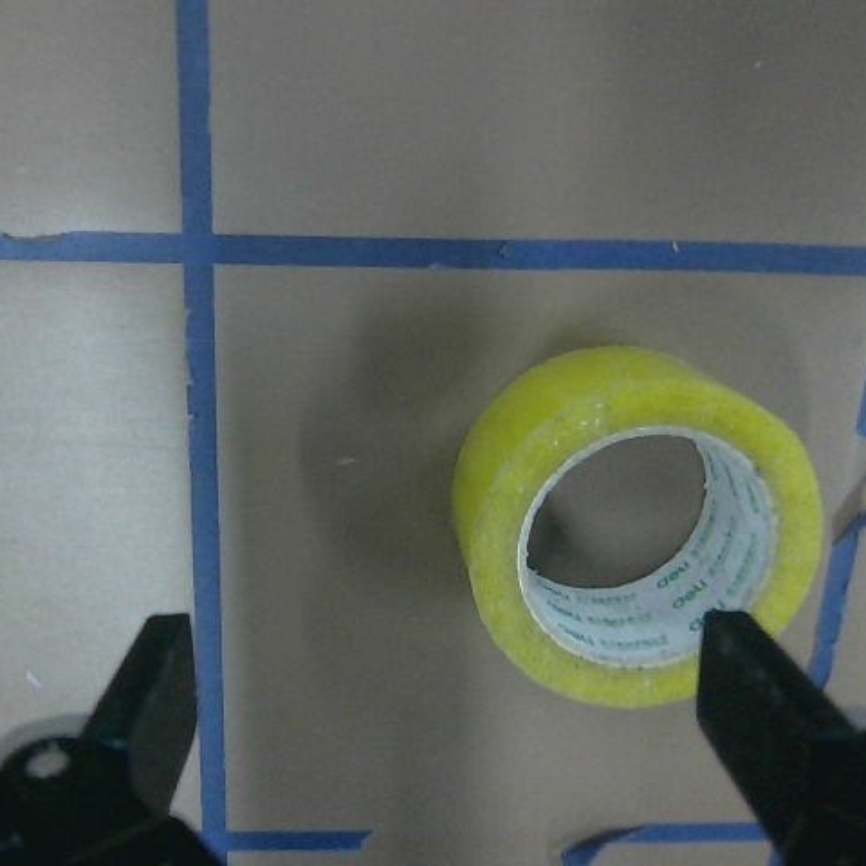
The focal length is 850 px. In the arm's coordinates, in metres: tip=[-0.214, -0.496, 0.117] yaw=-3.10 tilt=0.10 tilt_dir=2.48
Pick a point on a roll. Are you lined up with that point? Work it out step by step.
Roll: pixel (612, 648)
Spot straight below the gripper: (393, 431)
Offset right in the image ≈ 0.069 m
Offset up in the image ≈ -0.067 m
Image right, in the arm's axes = (cos(yaw), sin(yaw)) = (cos(-3.10), sin(-3.10)) = (-0.999, -0.042)
Image up, in the arm's axes = (-sin(yaw), cos(yaw)) = (0.042, -0.999)
Move = offset right · image right + offset up · image up = 0.069 · (-0.999, -0.042) + (-0.067) · (0.042, -0.999) = (-0.072, 0.064) m
Target = tip + move = (-0.214, -0.496) + (-0.072, 0.064) = (-0.286, -0.432) m
Length of the move = √((-0.072)² + 0.064²) = 0.096 m
Lined up (within 0.02 m)? 0.096 ≥ 0.02, so no
